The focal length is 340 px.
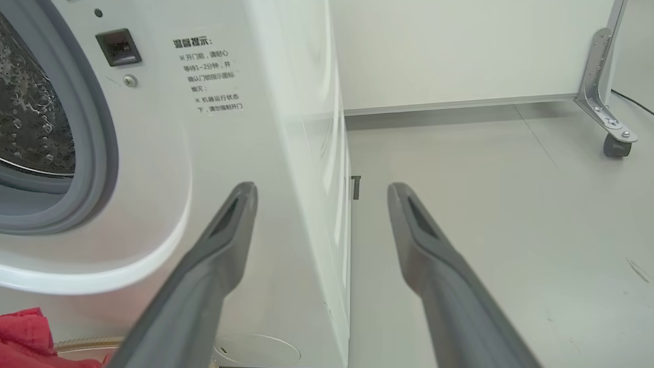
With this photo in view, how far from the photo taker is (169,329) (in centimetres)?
5.9

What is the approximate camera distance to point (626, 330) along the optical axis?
0.47 meters

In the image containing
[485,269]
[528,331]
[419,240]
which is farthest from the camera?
[485,269]

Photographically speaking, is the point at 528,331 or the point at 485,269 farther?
the point at 485,269

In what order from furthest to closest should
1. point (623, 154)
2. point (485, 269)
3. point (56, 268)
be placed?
point (623, 154) → point (485, 269) → point (56, 268)

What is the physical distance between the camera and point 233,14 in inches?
6.57

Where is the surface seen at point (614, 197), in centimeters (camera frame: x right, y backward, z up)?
(54.6, -65.1, -2.6)

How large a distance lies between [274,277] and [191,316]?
0.25 metres

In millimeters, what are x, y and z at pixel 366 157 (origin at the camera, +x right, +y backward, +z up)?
(95, -861, 72)

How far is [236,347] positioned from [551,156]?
2.479 ft

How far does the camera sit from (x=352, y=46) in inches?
30.58

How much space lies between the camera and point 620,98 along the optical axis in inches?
35.95

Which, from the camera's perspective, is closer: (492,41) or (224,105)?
(224,105)

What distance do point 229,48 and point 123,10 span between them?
0.220 feet

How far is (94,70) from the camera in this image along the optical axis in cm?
20.4

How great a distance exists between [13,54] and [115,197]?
47.7 cm

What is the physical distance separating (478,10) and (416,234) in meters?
0.79

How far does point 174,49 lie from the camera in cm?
17.7

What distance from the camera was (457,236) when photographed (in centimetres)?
62.7

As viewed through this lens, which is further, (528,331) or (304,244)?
(528,331)

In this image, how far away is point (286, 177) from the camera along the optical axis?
231mm

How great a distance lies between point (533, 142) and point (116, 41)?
86.9cm

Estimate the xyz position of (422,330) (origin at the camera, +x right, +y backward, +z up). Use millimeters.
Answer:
(139, -502, -217)
